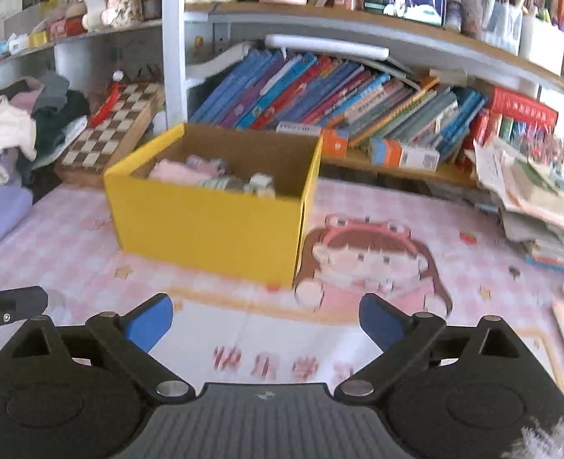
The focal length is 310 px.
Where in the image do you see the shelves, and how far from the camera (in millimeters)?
(359,30), 545 millimeters

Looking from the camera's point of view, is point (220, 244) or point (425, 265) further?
point (425, 265)

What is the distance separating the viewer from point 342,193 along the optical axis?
56.9 centimetres

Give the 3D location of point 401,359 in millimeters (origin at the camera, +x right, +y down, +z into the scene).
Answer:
(29, 31, 67)

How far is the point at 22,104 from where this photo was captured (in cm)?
47.8

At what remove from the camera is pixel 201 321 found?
1.040 ft

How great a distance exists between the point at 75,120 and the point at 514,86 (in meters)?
1.150

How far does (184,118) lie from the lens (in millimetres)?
598

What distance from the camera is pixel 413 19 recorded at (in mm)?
437

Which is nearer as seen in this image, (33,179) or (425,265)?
(425,265)

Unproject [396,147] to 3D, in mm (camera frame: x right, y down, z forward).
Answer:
(228, -160, 580)

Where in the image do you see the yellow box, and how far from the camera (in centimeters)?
(206, 220), 32.8 centimeters

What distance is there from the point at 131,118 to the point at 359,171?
1.600 feet

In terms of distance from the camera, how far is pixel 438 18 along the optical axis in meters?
0.421

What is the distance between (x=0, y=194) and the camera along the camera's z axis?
384mm

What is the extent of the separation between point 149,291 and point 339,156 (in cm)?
44.0

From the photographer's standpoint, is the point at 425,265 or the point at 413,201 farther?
the point at 413,201

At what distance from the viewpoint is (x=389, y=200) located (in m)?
0.561

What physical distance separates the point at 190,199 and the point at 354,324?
8.72 inches
